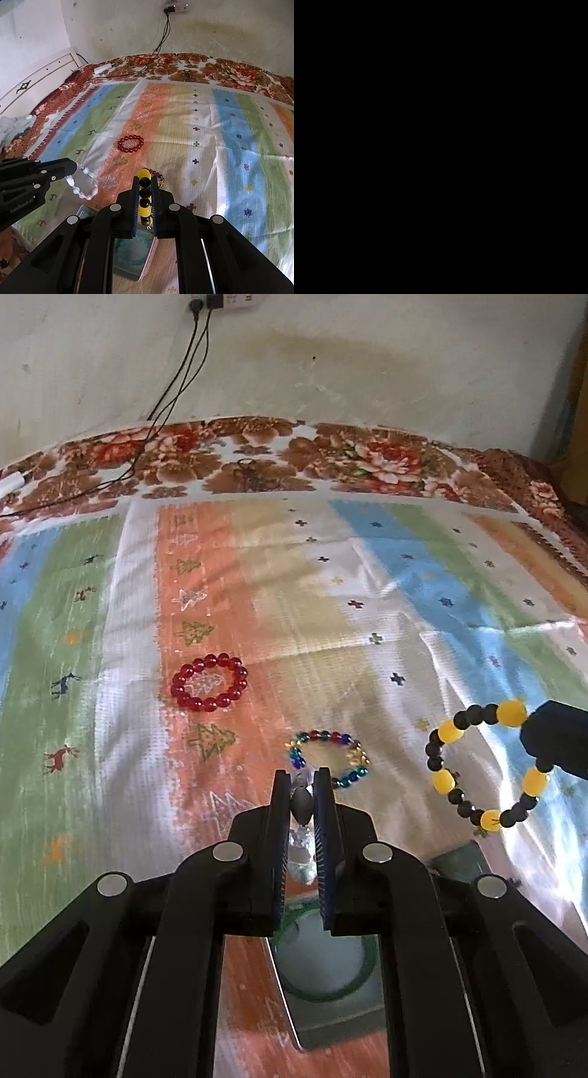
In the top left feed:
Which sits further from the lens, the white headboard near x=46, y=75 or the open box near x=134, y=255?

The white headboard

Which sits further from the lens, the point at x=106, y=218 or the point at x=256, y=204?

The point at x=256, y=204

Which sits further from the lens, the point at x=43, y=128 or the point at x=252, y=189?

The point at x=43, y=128

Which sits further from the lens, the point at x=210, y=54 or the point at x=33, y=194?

The point at x=210, y=54

